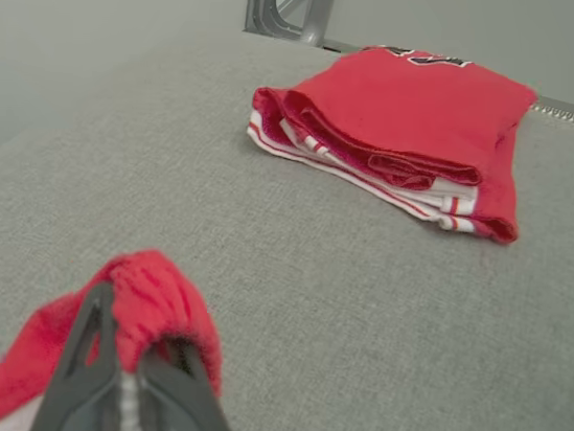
- est. distance the surface at (259, 127) to the surface at (74, 61) (centimeters): 51.7
- range delta the surface at (74, 61) minus the surface at (439, 300) (centimeters): 45.3
- line length the surface at (503, 291) to the surface at (439, 300) (centimeters): 4.0
- closest between the surface at (0, 327) and the surface at (388, 139): surface at (0, 327)
- the surface at (299, 63) depth value (centimeters): 50.0
- the surface at (259, 127) z distance from camera (centimeters): 37.2
